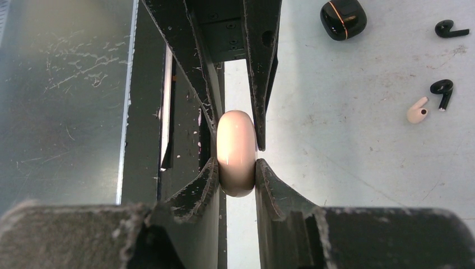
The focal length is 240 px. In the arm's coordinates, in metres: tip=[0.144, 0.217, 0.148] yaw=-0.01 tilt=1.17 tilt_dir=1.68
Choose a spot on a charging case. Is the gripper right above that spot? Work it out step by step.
Charging case: pixel (237, 151)
Spot straight below the gripper: (238, 163)
Offset right in the picture ~ 0.005 m
Offset up in the picture ~ 0.005 m
Picture right, in the arm's axes = (cos(yaw), sin(yaw)) = (cos(-0.01), sin(-0.01)) = (1.000, -0.010)
Picture up, in the arm's axes = (-sin(yaw), cos(yaw)) = (0.010, 1.000)
Move = offset right * picture right + offset up * picture up = 0.005 * (1.000, -0.010) + 0.005 * (0.010, 1.000) = (0.005, 0.005) m
New position = tip + move = (0.144, 0.217) + (0.005, 0.005) = (0.149, 0.222) m
Distance to move = sqrt(0.005**2 + 0.005**2) = 0.007 m
Lined up (within 0.02 m)? 0.007 < 0.02, so yes
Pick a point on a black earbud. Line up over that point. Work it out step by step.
Black earbud: pixel (442, 89)
Spot straight below the gripper: (238, 163)
Offset right in the picture ~ 0.179 m
Offset up in the picture ~ 0.085 m
Picture right, in the arm's axes = (cos(yaw), sin(yaw)) = (cos(-0.01), sin(-0.01)) = (1.000, -0.010)
Picture up, in the arm's axes = (-sin(yaw), cos(yaw)) = (0.010, 1.000)
Move = offset right * picture right + offset up * picture up = 0.179 * (1.000, -0.010) + 0.085 * (0.010, 1.000) = (0.180, 0.083) m
New position = tip + move = (0.144, 0.217) + (0.180, 0.083) = (0.324, 0.300) m
Distance to move = sqrt(0.180**2 + 0.083**2) = 0.198 m
Lined up before the move (within 0.02 m)? 0.198 >= 0.02, so no
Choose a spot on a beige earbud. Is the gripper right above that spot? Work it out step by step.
Beige earbud: pixel (418, 110)
Spot straight below the gripper: (238, 163)
Offset right in the picture ~ 0.151 m
Offset up in the picture ~ 0.063 m
Picture right, in the arm's axes = (cos(yaw), sin(yaw)) = (cos(-0.01), sin(-0.01)) = (1.000, -0.010)
Picture up, in the arm's axes = (-sin(yaw), cos(yaw)) = (0.010, 1.000)
Move = offset right * picture right + offset up * picture up = 0.151 * (1.000, -0.010) + 0.063 * (0.010, 1.000) = (0.152, 0.061) m
New position = tip + move = (0.144, 0.217) + (0.152, 0.061) = (0.296, 0.278) m
Distance to move = sqrt(0.152**2 + 0.061**2) = 0.164 m
Lined up (within 0.02 m)? 0.164 >= 0.02, so no
